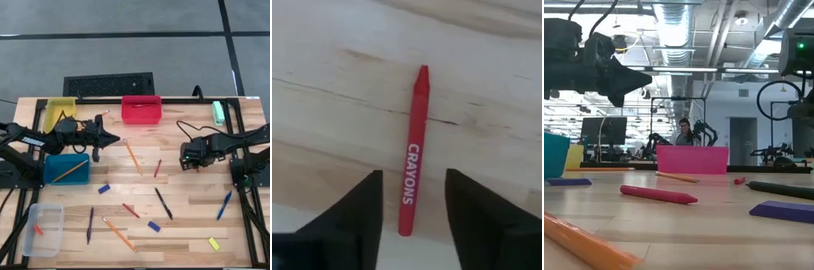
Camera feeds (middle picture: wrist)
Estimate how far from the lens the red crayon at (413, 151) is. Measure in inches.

5.2 in.

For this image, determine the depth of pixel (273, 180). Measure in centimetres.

13.6 cm.

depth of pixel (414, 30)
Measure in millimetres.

126 mm.

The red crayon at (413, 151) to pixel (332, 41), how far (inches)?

2.7 in.

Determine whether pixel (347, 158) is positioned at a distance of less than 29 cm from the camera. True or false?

True.

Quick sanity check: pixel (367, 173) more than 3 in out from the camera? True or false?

True.

